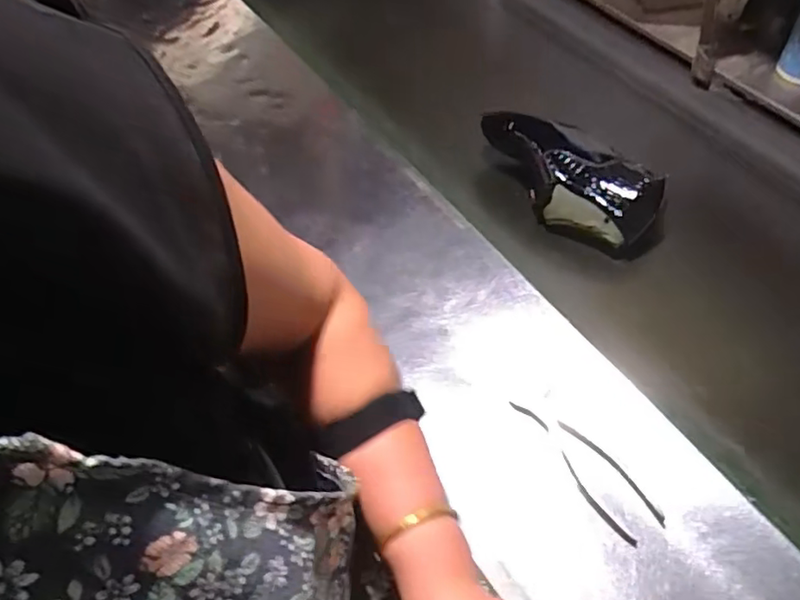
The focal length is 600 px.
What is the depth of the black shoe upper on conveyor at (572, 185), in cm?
74.5
